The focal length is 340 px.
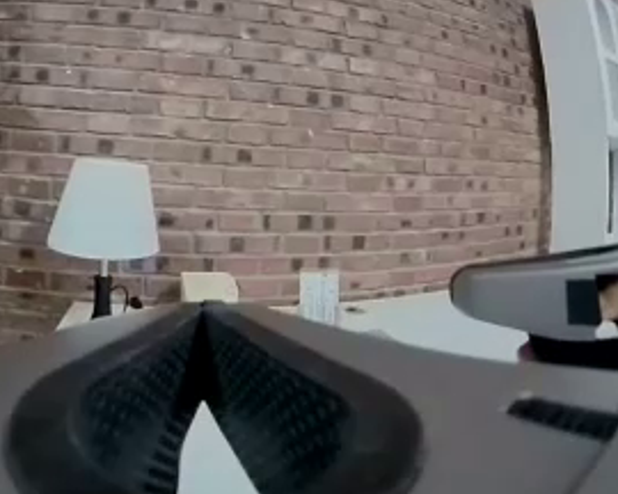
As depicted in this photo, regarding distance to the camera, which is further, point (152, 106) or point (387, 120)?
point (387, 120)

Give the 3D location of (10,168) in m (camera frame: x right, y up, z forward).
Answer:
(-0.698, 0.147, 0.603)

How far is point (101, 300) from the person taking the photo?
1.930 ft

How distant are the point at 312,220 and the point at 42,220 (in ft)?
2.336

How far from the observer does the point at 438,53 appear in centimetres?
112.2

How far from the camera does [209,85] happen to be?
0.786 m

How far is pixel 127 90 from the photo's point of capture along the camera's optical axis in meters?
0.693

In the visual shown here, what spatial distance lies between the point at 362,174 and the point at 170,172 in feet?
1.840

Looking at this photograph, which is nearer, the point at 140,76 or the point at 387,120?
the point at 140,76

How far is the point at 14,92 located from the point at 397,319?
1140 millimetres

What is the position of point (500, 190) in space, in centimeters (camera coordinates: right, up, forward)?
(75.4, 18.1, 135.5)

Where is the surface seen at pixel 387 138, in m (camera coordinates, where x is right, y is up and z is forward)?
(0.255, 0.323, 1.063)

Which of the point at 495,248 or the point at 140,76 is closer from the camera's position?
the point at 140,76

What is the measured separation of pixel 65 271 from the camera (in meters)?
0.719

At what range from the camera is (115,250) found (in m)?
0.507

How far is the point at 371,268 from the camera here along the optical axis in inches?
43.74

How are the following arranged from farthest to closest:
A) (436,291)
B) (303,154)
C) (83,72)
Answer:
(436,291)
(303,154)
(83,72)

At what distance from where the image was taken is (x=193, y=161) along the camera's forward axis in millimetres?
807

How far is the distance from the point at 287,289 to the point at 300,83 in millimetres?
577

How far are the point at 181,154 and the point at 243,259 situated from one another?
321 mm

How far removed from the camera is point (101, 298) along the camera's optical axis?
0.588m

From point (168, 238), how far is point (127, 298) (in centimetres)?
18.5

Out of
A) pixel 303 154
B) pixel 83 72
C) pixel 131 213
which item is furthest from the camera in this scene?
pixel 303 154
